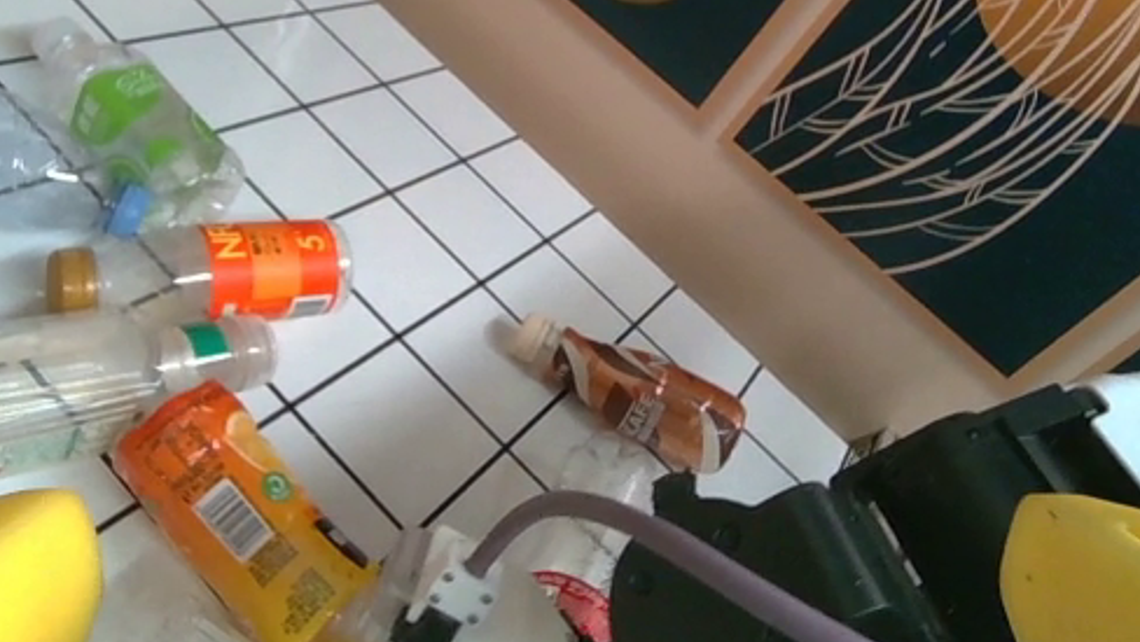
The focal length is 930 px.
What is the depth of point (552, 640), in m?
0.303
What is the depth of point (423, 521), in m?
0.516
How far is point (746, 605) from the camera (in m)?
0.210
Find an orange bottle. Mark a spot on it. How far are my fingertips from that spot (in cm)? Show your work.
Where the fingertips would meet: pixel (551, 537), depth ≈ 9.4 cm
Orange bottle: pixel (652, 400), depth ≈ 61.5 cm
Forward = object depth - fingertip depth = 61.5 - 9.4 = 52.1 cm
Right of the fingertips ≈ 7.5 cm
Down from the fingertips ≈ 9.8 cm
Total distance = √(forward² + right² + down²) = √(52.1² + 7.5² + 9.8²) = 53.5 cm
